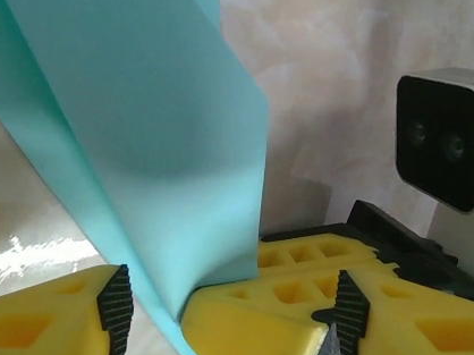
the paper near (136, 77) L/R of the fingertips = left
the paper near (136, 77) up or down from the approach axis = up
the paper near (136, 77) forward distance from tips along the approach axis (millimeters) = 25
